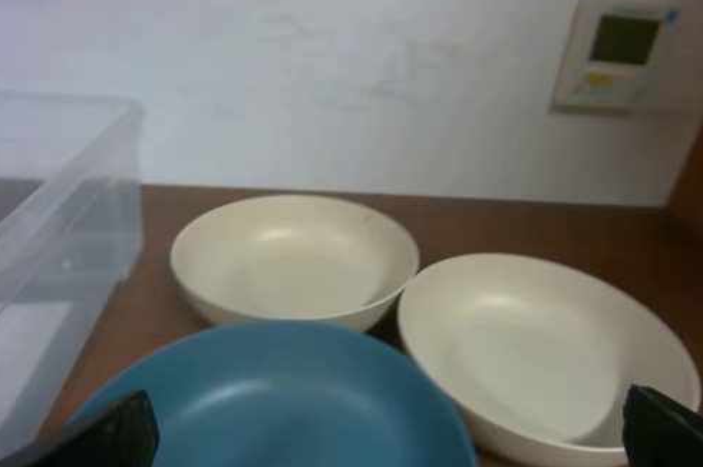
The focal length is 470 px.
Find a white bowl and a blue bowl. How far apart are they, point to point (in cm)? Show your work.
White bowl: pixel (283, 258), depth ≈ 45.7 cm
Blue bowl: pixel (304, 419), depth ≈ 28.7 cm
Offset in the image plane ≈ 10.6 cm
Depth offset = 45.7 - 28.7 = 17.0 cm
Total distance = √(offset in the image plane² + depth offset²) = √(10.6² + 17.0²) = 20.0 cm
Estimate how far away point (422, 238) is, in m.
0.531
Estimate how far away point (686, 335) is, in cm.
42.0
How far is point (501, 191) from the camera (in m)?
0.657
